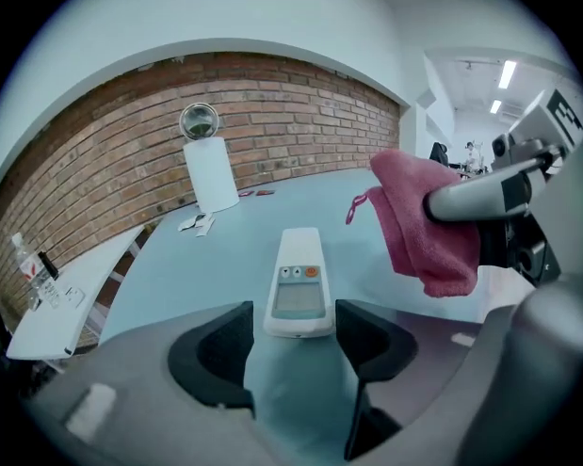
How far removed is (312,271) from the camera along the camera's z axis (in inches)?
5.96

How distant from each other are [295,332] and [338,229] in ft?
0.61

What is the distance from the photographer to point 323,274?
0.15 metres

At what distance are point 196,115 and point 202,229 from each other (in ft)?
1.28

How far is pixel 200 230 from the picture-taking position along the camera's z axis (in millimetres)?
307

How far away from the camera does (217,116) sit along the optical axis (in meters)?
0.37

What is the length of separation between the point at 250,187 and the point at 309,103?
1.939 ft

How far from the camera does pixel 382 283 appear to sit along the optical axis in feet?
0.44

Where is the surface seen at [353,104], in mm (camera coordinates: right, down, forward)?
(439, -920, 752)

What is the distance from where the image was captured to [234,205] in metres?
0.44

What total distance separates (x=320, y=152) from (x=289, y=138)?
222 millimetres

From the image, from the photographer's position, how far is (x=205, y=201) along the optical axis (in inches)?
15.57

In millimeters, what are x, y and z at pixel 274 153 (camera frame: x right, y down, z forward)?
(-87, -402, 667)

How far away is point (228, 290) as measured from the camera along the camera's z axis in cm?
15.5

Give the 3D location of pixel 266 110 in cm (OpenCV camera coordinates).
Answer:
(-12.5, -59.0, 55.5)

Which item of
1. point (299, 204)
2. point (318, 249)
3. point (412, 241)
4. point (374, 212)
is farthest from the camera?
point (299, 204)

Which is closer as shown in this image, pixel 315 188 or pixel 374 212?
pixel 374 212

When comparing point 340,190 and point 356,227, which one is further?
point 340,190

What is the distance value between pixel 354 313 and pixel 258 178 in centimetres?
71.7

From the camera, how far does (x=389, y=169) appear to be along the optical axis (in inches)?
3.91

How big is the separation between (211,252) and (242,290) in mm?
113

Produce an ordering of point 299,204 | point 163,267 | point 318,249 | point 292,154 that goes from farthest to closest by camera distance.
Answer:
point 292,154 > point 299,204 > point 163,267 > point 318,249
